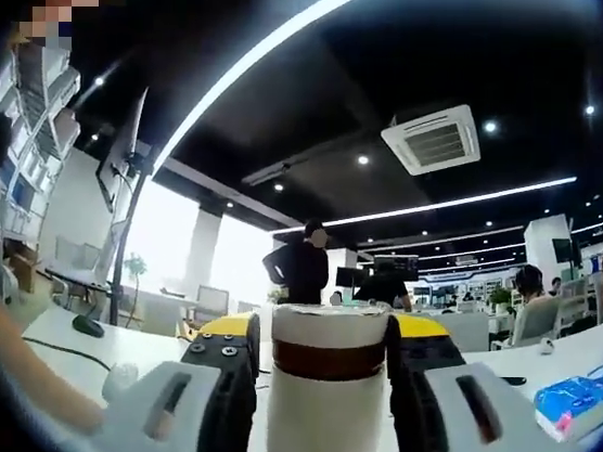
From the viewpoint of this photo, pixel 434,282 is 18 feet away.
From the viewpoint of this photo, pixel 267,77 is 7 feet away.
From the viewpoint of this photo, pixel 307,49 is 5 feet away.
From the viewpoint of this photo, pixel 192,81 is 7 feet away.
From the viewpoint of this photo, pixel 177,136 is 8 feet away.
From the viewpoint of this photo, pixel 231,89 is 7 feet away.
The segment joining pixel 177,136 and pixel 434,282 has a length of 22 feet.
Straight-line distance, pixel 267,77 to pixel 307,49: 2 feet.
